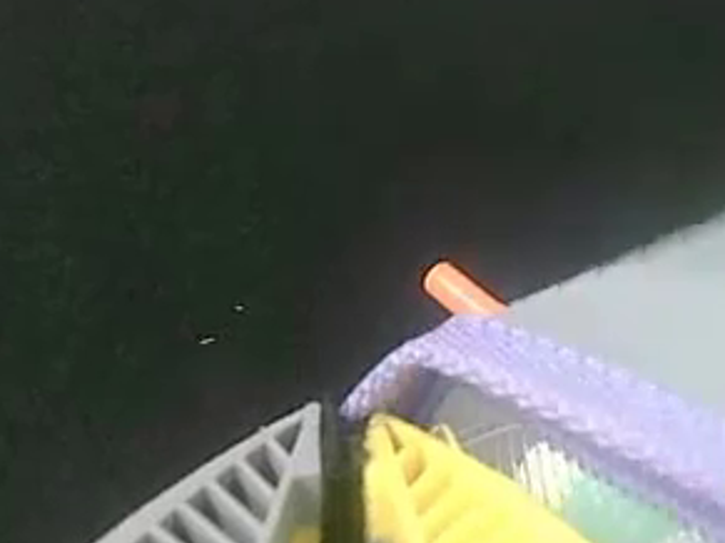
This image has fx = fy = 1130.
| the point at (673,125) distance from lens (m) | 0.320 |
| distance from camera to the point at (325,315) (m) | 0.302 |
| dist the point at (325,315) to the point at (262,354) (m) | 0.019 |
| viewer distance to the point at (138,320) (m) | 0.315 |
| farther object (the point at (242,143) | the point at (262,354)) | point at (242,143) |
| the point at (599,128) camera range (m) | 0.326 |
